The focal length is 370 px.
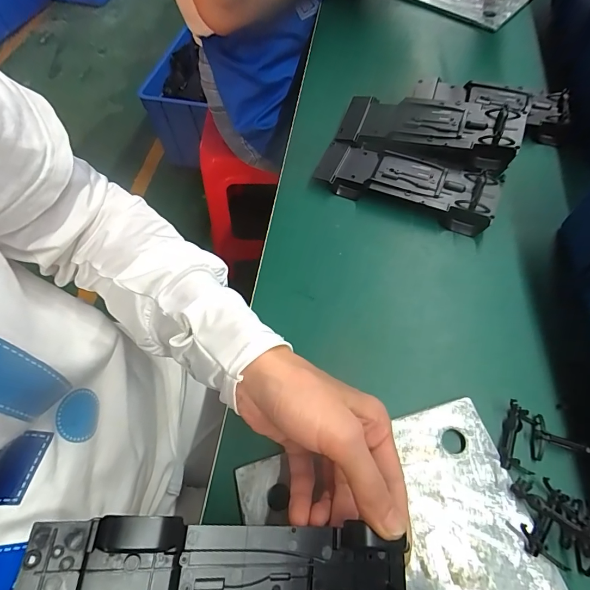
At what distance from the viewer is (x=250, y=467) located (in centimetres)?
28.0

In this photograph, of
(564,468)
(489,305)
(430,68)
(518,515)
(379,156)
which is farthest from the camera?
(430,68)

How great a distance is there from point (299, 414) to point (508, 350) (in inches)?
10.36

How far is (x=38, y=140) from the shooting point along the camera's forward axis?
8.84 inches

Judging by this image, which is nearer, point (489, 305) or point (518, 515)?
point (518, 515)

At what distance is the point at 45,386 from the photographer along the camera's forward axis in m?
0.208

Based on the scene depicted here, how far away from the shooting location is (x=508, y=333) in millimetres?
367

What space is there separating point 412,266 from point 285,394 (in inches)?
8.72

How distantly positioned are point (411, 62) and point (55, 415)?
0.690m

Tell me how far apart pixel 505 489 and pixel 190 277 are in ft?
0.907

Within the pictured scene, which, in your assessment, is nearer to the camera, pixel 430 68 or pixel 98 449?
pixel 98 449

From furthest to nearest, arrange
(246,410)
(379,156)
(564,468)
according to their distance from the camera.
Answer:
1. (379,156)
2. (564,468)
3. (246,410)

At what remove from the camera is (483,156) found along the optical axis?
39.4 cm

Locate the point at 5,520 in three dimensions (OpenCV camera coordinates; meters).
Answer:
(-0.184, 0.143, 0.232)

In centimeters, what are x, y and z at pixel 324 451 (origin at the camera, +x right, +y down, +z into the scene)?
(1.6, 8.4, 19.6)

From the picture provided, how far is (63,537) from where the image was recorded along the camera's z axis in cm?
16.3

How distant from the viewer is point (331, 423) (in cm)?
19.5

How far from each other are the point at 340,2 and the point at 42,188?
2.104 feet

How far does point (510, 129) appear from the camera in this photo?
388 mm

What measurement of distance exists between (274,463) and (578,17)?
0.715 metres

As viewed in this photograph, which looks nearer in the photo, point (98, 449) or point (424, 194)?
point (98, 449)

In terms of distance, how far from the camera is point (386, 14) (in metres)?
0.615

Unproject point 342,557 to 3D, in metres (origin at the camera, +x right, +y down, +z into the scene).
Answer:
(0.026, 0.146, 0.204)
